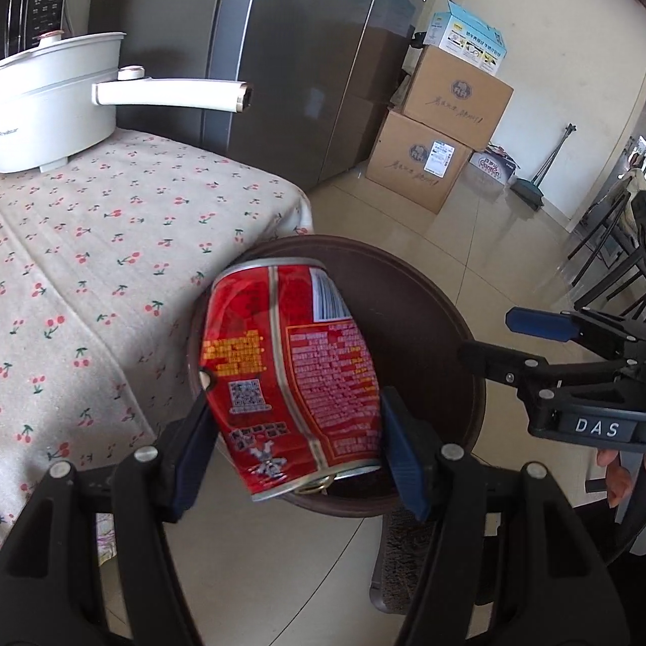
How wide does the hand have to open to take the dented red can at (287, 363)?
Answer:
5.9 cm
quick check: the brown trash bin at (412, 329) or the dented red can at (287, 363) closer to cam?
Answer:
the dented red can
